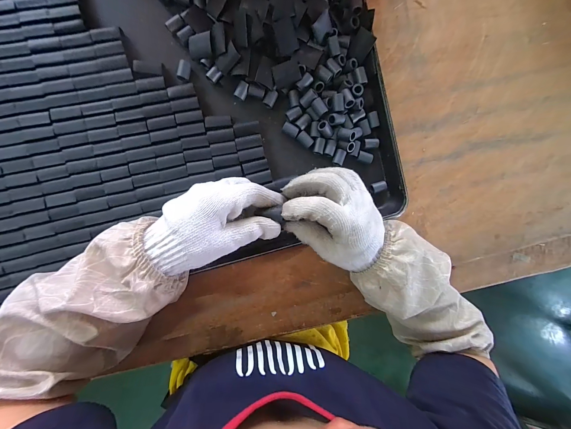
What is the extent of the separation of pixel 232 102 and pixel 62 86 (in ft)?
0.603

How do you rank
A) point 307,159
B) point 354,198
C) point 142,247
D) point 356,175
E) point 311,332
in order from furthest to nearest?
1. point 311,332
2. point 307,159
3. point 356,175
4. point 354,198
5. point 142,247

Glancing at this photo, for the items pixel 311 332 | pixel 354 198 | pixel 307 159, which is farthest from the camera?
pixel 311 332

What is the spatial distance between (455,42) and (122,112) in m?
0.459

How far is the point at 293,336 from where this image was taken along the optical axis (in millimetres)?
411

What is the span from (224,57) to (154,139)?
0.126 metres

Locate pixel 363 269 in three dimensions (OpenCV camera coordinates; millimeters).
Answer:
(85, 60, 266)

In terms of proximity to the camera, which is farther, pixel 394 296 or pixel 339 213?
pixel 394 296

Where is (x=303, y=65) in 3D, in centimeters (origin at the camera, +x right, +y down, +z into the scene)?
(2.1, -17.8, 29.2)

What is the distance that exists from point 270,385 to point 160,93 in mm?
347

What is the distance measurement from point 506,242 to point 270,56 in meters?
0.434

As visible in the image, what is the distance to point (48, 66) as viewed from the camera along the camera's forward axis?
0.876 ft

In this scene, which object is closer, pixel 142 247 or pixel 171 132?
pixel 142 247

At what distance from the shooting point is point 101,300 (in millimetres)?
201

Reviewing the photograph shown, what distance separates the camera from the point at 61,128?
0.272 meters

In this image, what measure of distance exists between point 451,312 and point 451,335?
0.033 metres

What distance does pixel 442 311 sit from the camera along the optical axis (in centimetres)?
31.0

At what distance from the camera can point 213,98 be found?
0.992 feet

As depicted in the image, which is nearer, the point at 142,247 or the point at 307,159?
the point at 142,247

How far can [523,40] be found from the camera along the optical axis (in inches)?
14.39

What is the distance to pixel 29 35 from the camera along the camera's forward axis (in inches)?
10.37

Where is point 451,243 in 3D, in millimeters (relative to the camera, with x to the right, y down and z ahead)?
(248, 43, 362)

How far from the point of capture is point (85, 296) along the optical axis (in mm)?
195
